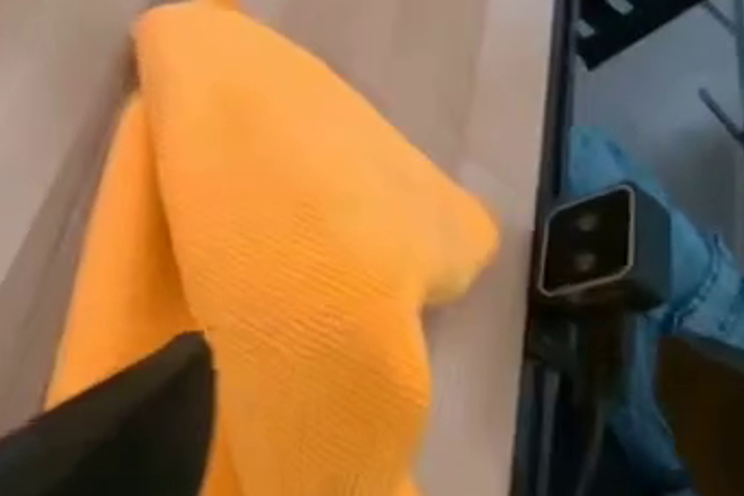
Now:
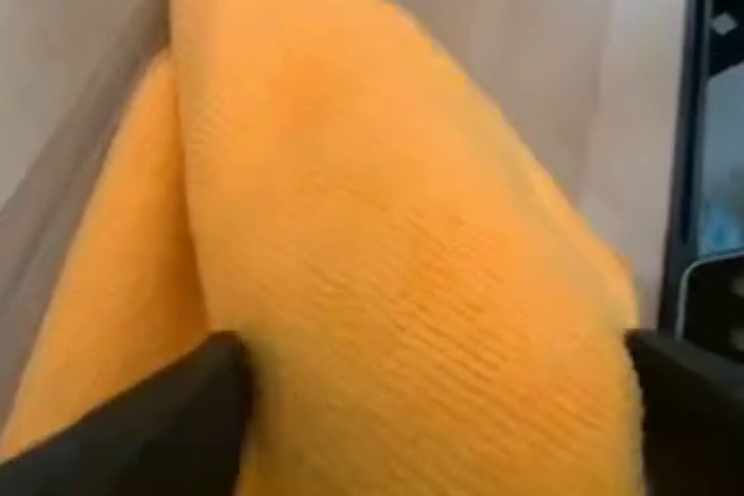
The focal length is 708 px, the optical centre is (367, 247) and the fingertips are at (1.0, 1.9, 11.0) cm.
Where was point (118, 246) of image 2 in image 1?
[118, 231]
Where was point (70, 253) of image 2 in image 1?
[87, 239]
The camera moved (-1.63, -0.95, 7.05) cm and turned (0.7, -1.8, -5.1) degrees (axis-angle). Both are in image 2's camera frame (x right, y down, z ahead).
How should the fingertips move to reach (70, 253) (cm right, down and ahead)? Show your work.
Same point in image 1: (87, 239)
Lens distortion: small
With the camera's turn undone = (87, 239) rotated by (-0.7, 1.8, 5.1) degrees = (114, 224)
Shift in x = 114 - 70 = 44 px
Pixels from centre = 114 - 367 = -253 px
Depth = (focal length * move right - pixels from centre * move ahead) / shift = (708 * (-1.63) - (-253) * 7.05) / 44 = (-1154.04 - (-1783.65)) / 44 = 629.61 / 44 = 14.3 cm
Right of the camera = (x - centre x) * depth / focal length = (70 - 367) * 14.3 / 708 = -6.0 cm
Down from the camera = (y - centre y) * depth / focal length = (253 - 247) * 14.3 / 708 = 0.1 cm
From the fingertips = (right, down, depth) - fingertips = (-6.0, 0.1, 14.3) - (1.0, 1.9, 11.0) = (-7.0, -1.8, 3.3) cm
Between the fingers? no
